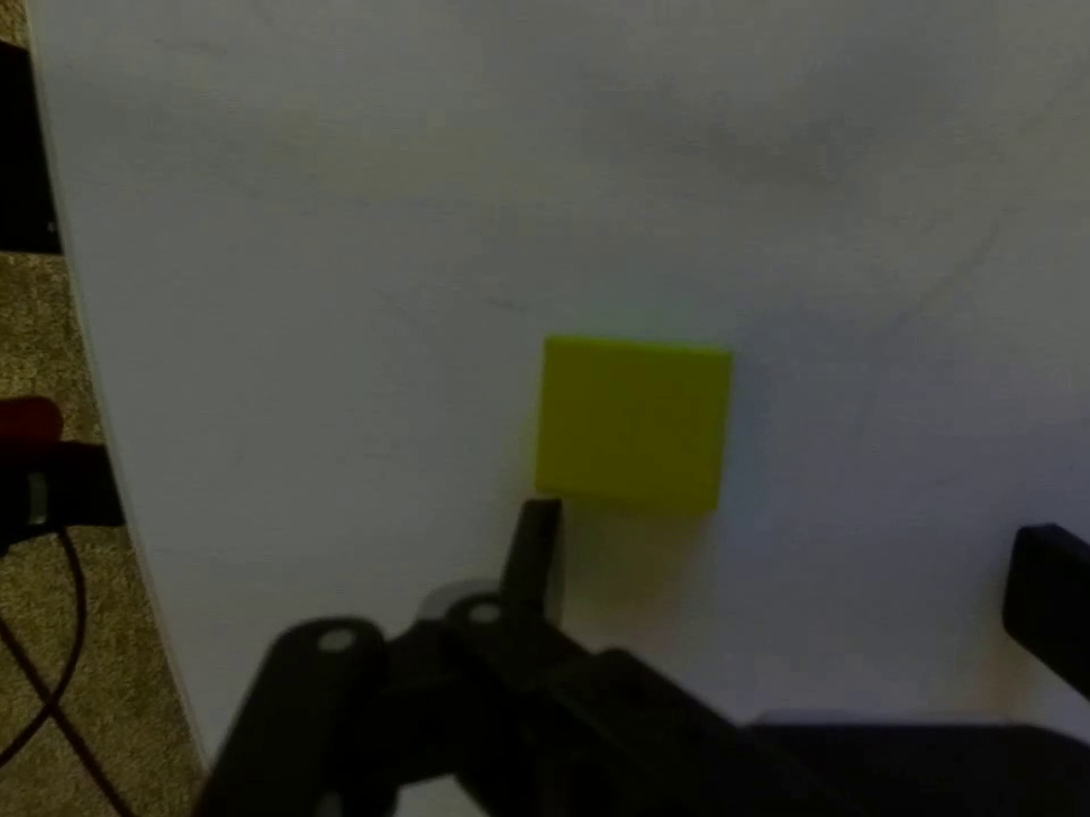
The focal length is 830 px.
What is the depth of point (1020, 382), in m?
0.15
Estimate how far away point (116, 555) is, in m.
1.00
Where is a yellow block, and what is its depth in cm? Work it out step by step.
Location: (631, 427)
Edges: (537, 416), (726, 434)
Size in the image = √((726 - 537)² + (434 - 416)²) = 190 px
Physical size ≈ 3.3 cm
Distance = focal length · physical size / size in the image = 830 · 3.3 / 190 = 14.4 cm
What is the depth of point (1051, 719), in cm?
15.7
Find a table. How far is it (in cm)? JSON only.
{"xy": [332, 284], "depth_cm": 16.0}
